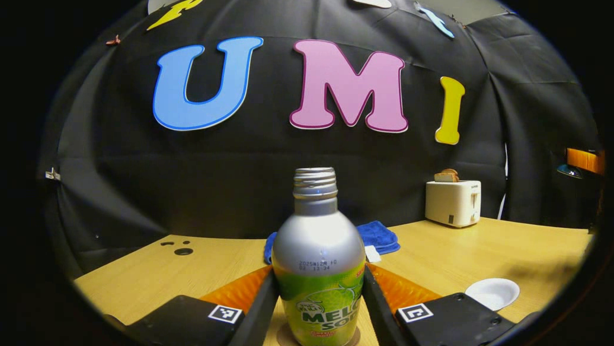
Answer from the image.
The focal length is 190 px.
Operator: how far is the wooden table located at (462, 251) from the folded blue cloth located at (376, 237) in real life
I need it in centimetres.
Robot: That's roughly 19.3 centimetres.
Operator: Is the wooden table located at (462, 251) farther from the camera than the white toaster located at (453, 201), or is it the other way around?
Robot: It would be the white toaster.
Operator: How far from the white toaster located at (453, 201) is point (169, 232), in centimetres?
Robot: Best guess: 77.1 centimetres.
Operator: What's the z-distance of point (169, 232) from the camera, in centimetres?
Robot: Maybe 40.1 centimetres.
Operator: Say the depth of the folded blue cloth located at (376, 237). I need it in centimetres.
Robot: Roughly 36.8 centimetres from the viewpoint.
